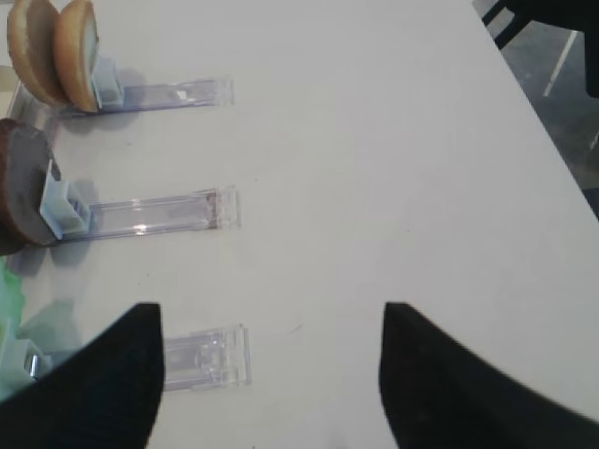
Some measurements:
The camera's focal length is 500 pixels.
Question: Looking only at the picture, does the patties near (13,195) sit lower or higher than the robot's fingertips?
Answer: Higher

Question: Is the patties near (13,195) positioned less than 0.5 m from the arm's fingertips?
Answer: Yes

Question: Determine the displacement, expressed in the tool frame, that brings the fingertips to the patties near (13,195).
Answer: Left 0.165 m, down 0.030 m and forward 0.209 m

